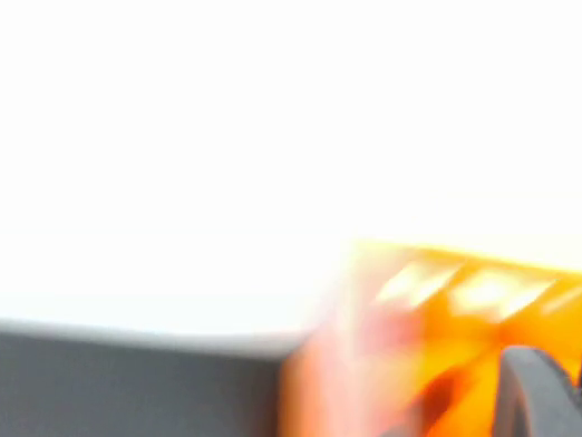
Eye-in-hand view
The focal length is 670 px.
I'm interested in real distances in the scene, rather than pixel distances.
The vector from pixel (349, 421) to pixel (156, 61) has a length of twenty-two centimetres.
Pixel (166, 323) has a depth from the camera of forty-eight centimetres.
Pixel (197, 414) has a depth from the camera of forty-five centimetres.
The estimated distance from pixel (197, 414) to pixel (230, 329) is six centimetres.
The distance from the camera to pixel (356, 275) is forty-two centimetres.
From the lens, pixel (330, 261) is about forty-four centimetres away.
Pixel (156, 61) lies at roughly thirty-three centimetres from the camera.
